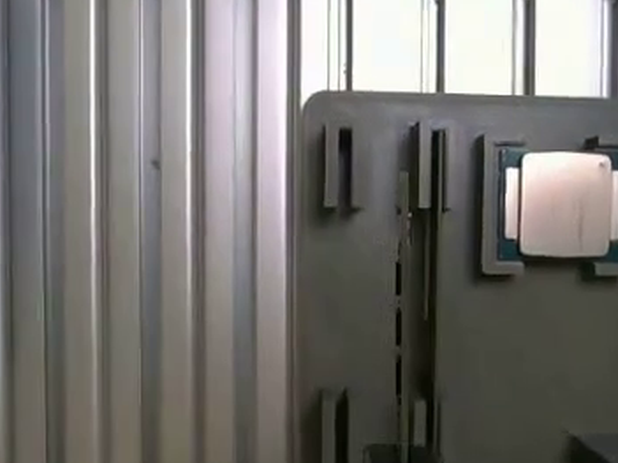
**Question:** Work out how far the spot at pixel x=250, y=284 is from the camera's viewpoint. In centimetres, please.
**Answer:** 29.8

**Question:** Not the pixel distance, the real one: how far is the spot at pixel x=333, y=217 from the ram near x=409, y=289, in centimetres?
**Answer:** 4.4

**Question:** I'd like the distance from the camera to the spot at pixel x=367, y=85. In centimetres, please.
**Answer:** 29.9

**Question:** So how far away from us is the ram near x=409, y=289 in this picture, in centimetres?
**Answer:** 28.9

**Question:** What distance separates the spot at pixel x=333, y=217 from the camera, in centimetres?
**Answer:** 29.1

**Question:** Find the depth of the spot at pixel x=173, y=388. In centimetres, please.
**Answer:** 29.5

**Question:** Camera-to-spot at pixel x=257, y=145 range, in centimetres?
**Answer:** 29.9

